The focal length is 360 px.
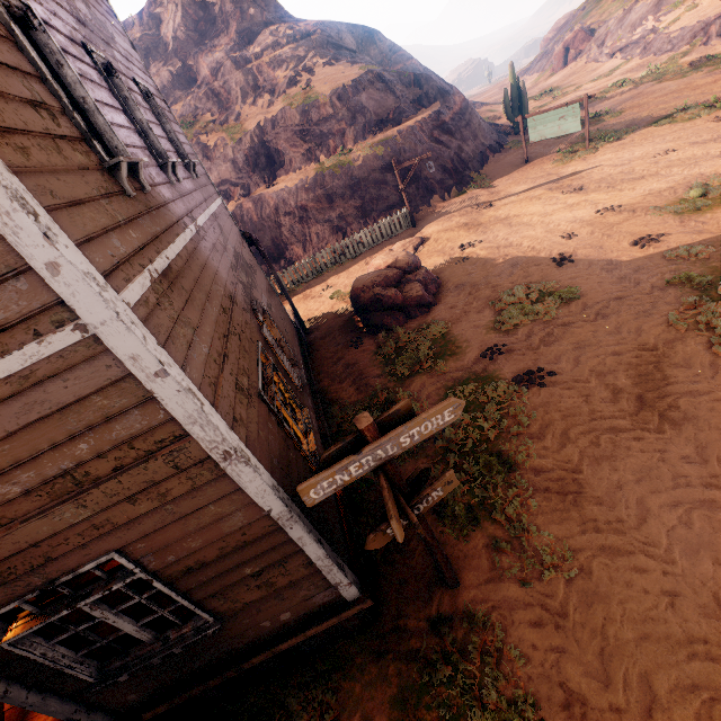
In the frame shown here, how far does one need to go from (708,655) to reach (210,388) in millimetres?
5467

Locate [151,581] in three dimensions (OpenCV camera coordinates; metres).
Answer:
(-1.89, 2.00, 3.26)

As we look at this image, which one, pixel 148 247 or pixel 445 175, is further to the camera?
pixel 445 175

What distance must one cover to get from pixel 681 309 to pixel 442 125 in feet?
60.6

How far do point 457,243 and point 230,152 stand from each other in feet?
55.4

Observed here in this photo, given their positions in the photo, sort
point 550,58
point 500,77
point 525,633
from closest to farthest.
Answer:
point 525,633 < point 550,58 < point 500,77

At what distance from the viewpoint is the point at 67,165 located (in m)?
2.47

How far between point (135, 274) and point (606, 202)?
1427 centimetres

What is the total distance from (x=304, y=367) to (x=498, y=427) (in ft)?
15.2

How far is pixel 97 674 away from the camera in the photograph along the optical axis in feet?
12.3

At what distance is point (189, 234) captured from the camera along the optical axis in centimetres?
459

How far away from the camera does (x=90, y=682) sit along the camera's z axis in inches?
149

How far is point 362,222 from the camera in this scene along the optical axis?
18.4 m

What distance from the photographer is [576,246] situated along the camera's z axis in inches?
412

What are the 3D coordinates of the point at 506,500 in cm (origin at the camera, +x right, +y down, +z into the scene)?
(221, 213, 547)

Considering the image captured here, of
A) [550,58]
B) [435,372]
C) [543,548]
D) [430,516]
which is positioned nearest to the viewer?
[543,548]

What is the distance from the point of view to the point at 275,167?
22328 mm

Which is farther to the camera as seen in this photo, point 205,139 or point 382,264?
point 205,139

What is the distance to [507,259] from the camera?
1145 centimetres

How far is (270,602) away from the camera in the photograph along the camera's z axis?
3.91 metres

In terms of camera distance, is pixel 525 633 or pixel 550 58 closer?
pixel 525 633

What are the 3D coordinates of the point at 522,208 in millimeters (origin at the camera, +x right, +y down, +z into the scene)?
(6394, -5993, 14258)

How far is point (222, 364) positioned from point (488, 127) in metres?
27.1
